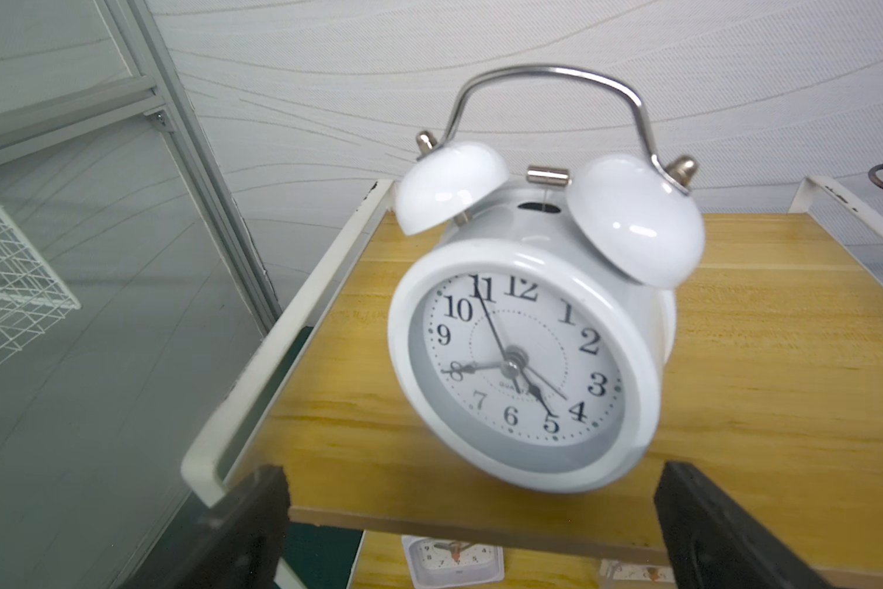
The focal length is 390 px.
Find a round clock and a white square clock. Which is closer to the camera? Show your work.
Round clock: pixel (533, 313), depth ≈ 9.8 cm
White square clock: pixel (448, 564), depth ≈ 24.2 cm
Comparison: 9.8 < 24.2
Closer: round clock
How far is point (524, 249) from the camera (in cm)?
9.0
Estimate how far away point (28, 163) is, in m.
0.357
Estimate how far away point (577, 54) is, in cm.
37.6
